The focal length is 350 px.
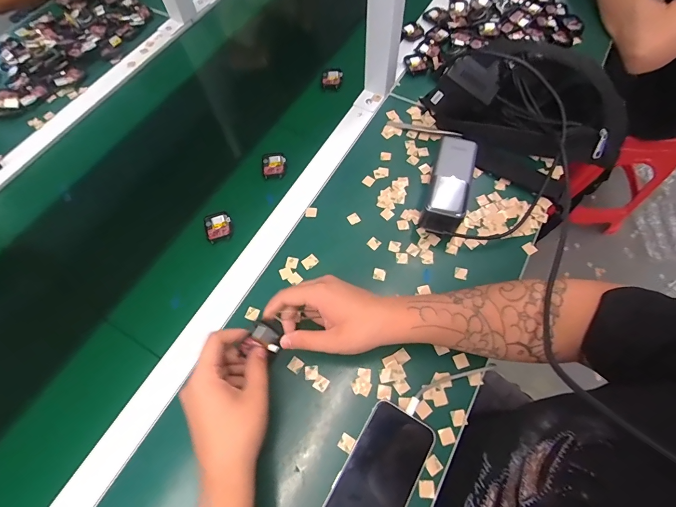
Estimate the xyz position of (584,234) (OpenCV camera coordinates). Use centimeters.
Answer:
(88.1, -6.6, 126.1)

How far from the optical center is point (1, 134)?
23.33 inches

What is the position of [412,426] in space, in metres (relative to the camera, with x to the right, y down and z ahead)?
(0.081, 0.188, 0.384)

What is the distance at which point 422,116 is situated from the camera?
0.586 m

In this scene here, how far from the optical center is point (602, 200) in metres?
1.387

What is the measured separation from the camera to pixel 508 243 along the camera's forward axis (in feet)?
1.600

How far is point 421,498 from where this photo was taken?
36.3cm

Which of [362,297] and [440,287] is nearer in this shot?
[362,297]

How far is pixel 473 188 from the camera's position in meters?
0.526

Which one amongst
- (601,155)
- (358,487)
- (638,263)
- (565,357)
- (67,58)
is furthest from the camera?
(638,263)

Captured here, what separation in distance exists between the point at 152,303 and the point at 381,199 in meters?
0.345

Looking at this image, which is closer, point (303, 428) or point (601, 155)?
point (303, 428)

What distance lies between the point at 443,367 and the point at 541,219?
0.259m

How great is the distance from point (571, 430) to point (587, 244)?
1.235 meters

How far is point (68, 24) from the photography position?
2.313 ft

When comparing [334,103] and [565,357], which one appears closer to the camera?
[565,357]

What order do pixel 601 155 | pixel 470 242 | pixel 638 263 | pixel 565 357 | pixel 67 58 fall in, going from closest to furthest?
pixel 565 357 → pixel 470 242 → pixel 601 155 → pixel 67 58 → pixel 638 263

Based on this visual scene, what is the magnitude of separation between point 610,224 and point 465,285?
1.144m

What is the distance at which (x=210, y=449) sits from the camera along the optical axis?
307 millimetres

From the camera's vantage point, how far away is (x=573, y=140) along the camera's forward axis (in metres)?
0.525

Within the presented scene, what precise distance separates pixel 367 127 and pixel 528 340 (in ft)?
1.296

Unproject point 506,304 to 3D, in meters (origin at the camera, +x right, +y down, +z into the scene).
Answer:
(0.180, 0.055, 0.376)

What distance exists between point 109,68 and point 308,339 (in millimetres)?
677
